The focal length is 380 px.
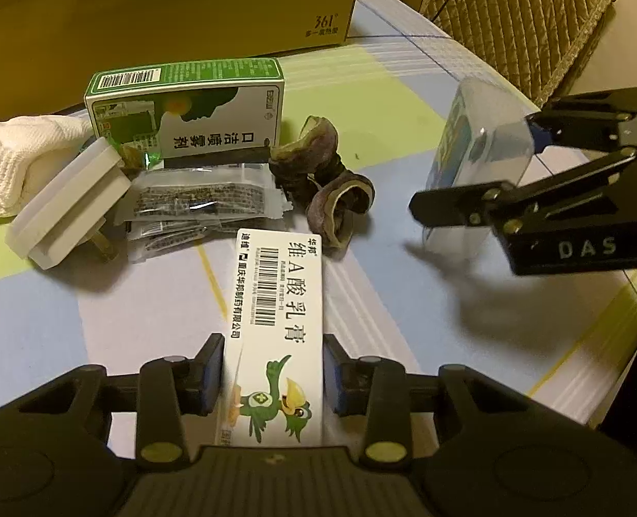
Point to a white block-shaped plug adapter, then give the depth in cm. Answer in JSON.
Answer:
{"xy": [71, 203], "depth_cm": 13.3}

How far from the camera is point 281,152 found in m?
0.177

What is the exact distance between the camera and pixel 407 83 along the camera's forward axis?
32.1 cm

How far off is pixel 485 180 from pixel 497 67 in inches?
30.41

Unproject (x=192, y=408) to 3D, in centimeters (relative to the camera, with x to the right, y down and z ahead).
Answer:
(-3.4, 4.2, 9.6)

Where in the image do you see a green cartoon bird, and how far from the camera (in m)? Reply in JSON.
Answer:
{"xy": [265, 404], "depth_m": 0.127}

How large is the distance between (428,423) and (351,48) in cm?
33.4

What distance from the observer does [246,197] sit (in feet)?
0.607

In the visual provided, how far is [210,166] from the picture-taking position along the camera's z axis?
0.645ft

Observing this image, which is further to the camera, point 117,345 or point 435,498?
point 117,345

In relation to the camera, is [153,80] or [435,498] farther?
[153,80]

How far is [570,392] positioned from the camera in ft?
0.608

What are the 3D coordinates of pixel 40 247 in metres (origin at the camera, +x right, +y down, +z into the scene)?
(-0.114, -0.004, 0.129)

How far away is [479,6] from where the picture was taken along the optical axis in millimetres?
690

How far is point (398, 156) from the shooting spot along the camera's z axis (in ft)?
0.854

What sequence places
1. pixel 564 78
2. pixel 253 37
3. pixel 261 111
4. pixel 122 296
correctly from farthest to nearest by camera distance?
pixel 564 78 > pixel 253 37 > pixel 261 111 > pixel 122 296

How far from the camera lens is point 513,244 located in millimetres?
116

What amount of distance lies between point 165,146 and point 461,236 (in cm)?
17.9

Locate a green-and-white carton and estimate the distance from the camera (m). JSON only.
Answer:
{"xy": [187, 110], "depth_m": 0.195}

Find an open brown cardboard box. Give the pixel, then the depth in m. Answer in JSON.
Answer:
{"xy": [161, 15], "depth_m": 0.216}

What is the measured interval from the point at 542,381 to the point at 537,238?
126mm
